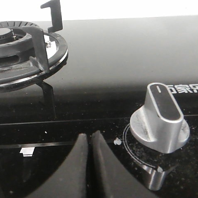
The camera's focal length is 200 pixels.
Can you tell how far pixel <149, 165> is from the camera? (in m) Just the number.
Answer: 0.151
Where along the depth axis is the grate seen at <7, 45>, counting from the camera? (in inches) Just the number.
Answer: 10.0
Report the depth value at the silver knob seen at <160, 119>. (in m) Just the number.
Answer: 0.132
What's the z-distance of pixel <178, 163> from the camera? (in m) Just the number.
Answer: 0.155
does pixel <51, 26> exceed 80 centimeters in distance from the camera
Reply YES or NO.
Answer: NO
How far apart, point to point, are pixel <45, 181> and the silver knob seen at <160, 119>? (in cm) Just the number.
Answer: 8.9
